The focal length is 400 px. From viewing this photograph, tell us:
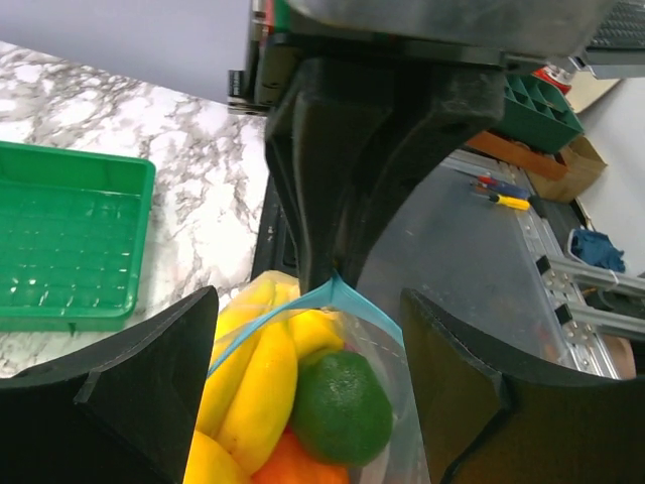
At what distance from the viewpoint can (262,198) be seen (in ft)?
2.158

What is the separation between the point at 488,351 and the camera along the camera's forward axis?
0.281ft

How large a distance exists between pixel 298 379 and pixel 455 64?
0.201 metres

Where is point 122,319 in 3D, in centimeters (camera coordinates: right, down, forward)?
(-21.4, 7.6, 41.2)

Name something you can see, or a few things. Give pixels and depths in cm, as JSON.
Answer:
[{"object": "banana", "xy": [253, 374], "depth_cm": 22.1}]

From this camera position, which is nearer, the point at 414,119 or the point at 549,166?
the point at 414,119

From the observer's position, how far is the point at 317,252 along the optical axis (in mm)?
155

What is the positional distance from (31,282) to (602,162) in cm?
275.0

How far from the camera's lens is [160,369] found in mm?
97

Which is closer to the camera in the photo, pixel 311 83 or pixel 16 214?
pixel 311 83

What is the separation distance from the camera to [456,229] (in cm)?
75.8

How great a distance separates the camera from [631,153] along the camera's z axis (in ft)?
7.006

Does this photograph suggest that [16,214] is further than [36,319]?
Yes

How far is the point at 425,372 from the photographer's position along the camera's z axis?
11.3 centimetres

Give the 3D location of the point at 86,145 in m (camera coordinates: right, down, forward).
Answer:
(-0.374, -0.158, 0.610)

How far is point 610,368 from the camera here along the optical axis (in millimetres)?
653

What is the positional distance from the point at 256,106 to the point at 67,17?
773 mm

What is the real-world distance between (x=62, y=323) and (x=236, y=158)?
39.2cm
